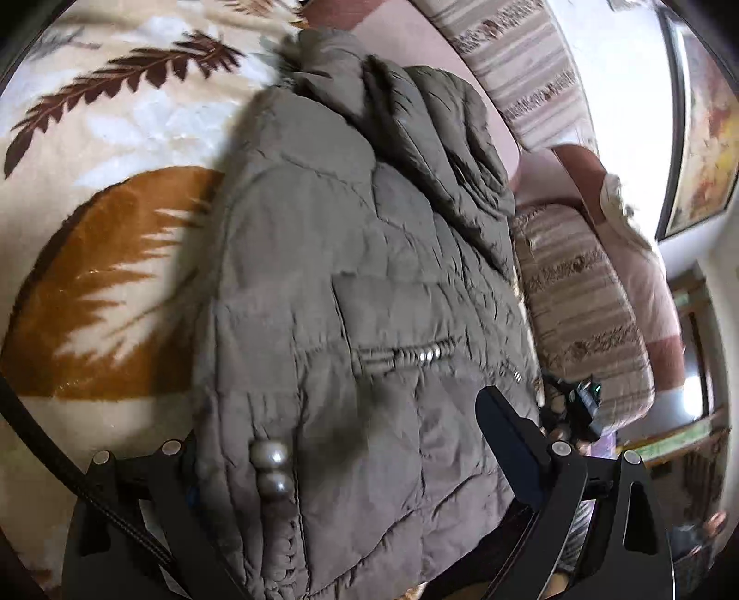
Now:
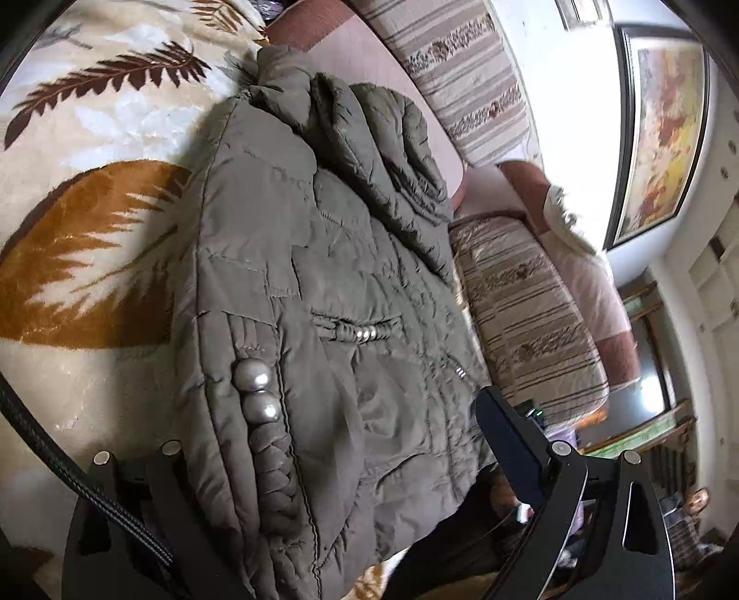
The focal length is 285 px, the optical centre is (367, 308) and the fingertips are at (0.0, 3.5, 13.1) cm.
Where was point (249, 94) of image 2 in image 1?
[293, 82]
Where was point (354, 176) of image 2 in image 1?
[417, 171]
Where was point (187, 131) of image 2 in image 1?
[222, 128]
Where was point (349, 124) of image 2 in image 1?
[410, 114]
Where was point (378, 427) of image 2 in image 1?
[439, 455]
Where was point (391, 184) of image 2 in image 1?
[454, 179]
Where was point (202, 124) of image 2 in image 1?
[239, 120]
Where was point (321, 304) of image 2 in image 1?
[372, 338]
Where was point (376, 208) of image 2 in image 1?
[440, 205]
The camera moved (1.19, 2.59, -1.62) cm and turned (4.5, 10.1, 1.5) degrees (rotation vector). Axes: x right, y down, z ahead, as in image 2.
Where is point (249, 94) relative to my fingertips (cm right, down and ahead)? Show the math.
In image 1: (293, 82)
Lens distortion: too large to triangulate
Estimated depth ≈ 18.1 cm
Right of the camera ≈ -10.3 cm
Down from the camera ≈ -18.8 cm
From the fingertips = (right, down, depth) − fingertips = (-10.3, -18.8, 18.1) − (0.0, 3.5, 13.1) = (-10.3, -22.3, 5.0) cm
Is that point where the fingertips would close? no
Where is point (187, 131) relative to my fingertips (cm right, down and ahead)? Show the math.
In image 1: (222, 128)
Lens distortion: too large to triangulate
Estimated depth ≈ 14.5 cm
Right of the camera ≈ -13.1 cm
Down from the camera ≈ -12.9 cm
From the fingertips = (right, down, depth) − fingertips = (-13.1, -12.9, 14.5) − (0.0, 3.5, 13.1) = (-13.1, -16.4, 1.4) cm
Is that point where the fingertips would close? no
